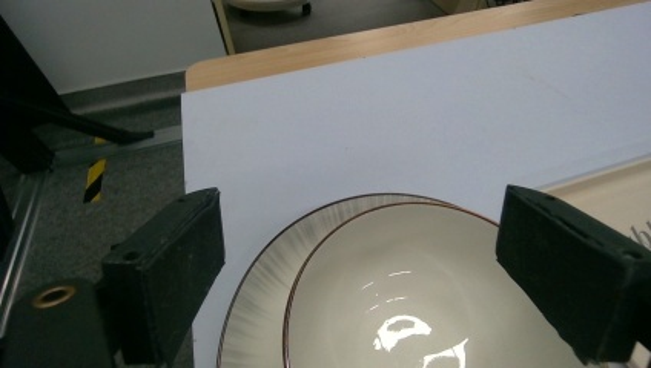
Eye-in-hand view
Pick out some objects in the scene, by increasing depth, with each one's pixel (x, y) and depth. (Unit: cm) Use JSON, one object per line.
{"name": "white plate", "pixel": [252, 331], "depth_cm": 17.8}
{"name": "white plate", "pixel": [399, 285], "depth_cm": 20.3}
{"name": "beige tray", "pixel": [619, 197], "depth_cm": 24.4}

